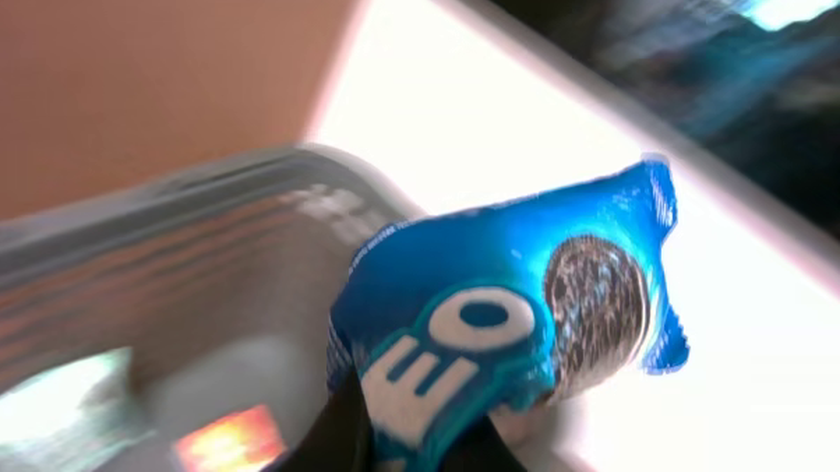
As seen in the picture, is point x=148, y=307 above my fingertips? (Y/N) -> Y
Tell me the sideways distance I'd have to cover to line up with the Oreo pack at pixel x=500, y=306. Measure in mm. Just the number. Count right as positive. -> 19
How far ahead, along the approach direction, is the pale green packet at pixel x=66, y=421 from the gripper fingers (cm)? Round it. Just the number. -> 14
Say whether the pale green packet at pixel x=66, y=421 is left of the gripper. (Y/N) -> Y
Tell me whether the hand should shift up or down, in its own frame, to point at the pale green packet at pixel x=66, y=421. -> down
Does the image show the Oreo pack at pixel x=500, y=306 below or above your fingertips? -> above
